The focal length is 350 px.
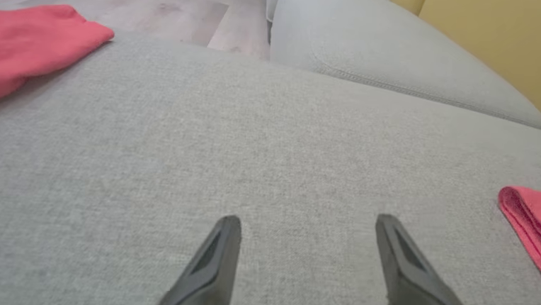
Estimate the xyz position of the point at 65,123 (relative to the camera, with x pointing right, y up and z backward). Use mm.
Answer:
(-121, 16, -221)

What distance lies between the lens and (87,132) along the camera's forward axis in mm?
217

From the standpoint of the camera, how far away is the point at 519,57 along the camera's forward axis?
88.2 cm

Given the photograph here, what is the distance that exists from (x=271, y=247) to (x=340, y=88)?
25.0 cm

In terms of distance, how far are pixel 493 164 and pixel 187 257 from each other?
0.28 metres

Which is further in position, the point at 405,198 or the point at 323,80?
the point at 323,80

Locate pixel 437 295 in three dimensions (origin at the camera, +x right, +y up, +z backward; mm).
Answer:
(37, -31, -69)

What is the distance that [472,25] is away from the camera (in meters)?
1.13

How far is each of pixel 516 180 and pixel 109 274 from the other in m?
0.31

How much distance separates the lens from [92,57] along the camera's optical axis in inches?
12.27

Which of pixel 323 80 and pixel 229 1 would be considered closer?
pixel 323 80

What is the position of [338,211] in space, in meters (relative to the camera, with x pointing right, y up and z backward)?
(0.040, -0.035, -0.201)

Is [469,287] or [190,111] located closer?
[469,287]

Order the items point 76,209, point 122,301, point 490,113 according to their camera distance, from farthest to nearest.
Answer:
point 490,113
point 76,209
point 122,301

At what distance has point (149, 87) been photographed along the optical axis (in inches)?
11.04

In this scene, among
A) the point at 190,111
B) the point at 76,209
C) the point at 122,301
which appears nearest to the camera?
the point at 122,301

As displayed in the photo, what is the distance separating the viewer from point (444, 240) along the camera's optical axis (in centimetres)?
19.7

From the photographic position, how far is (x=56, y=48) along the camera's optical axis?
0.28 meters

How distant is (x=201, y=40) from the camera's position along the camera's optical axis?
63.60 inches

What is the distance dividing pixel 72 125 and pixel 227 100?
0.11 meters

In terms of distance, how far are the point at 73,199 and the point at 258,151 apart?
0.355 ft

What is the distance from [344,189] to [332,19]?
2.310 feet

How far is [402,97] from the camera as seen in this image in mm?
409
